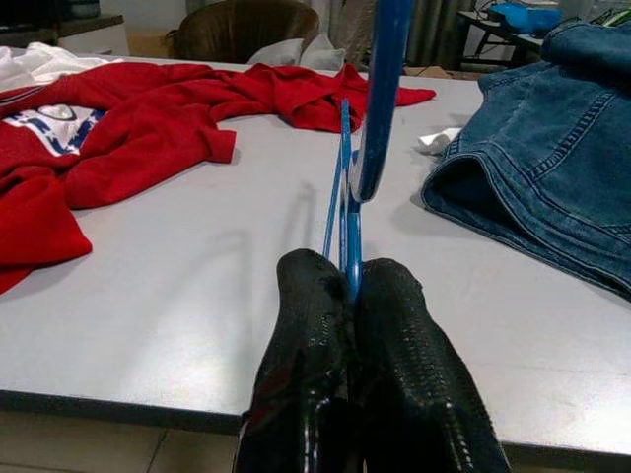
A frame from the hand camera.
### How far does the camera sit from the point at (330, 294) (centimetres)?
7.7 centimetres.

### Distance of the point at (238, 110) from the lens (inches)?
19.6 inches.

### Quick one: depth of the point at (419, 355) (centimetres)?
6.2 centimetres.

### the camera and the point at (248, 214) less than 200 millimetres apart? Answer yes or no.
No.

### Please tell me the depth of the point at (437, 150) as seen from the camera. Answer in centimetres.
43.2 centimetres.

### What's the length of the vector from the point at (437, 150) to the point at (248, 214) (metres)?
0.232 metres.

